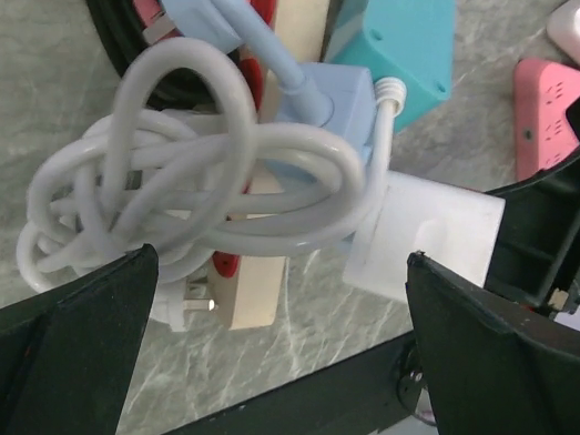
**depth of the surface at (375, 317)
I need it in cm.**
Looks like 42cm.

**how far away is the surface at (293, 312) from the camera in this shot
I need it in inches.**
Depth: 14in.

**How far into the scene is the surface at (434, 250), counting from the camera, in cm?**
Roughly 18cm from the viewpoint.

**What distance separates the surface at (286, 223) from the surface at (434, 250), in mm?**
Just about 68mm.

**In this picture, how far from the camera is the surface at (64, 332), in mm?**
Looks like 92mm.

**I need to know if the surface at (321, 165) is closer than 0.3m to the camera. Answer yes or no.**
yes

